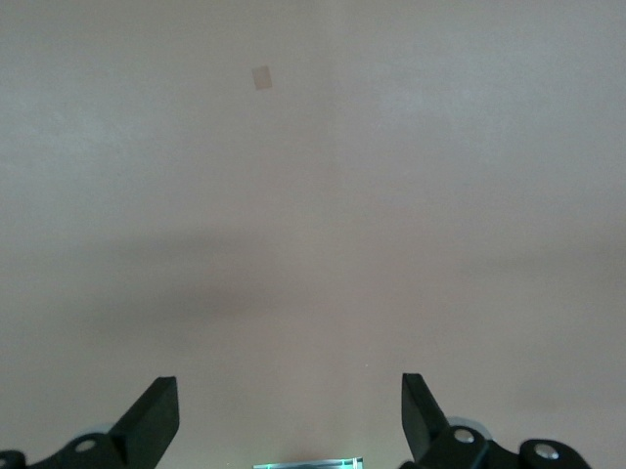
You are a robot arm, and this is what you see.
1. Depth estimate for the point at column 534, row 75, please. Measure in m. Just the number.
0.529
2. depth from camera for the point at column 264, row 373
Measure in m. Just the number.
0.631
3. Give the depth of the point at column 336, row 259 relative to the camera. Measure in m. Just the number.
0.588
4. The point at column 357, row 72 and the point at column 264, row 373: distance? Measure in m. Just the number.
0.491
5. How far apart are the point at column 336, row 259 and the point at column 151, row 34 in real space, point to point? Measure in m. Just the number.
0.411
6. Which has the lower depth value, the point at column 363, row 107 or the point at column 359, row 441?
point at column 363, row 107
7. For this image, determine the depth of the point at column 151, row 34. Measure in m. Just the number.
0.515
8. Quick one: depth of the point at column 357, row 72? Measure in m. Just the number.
0.527
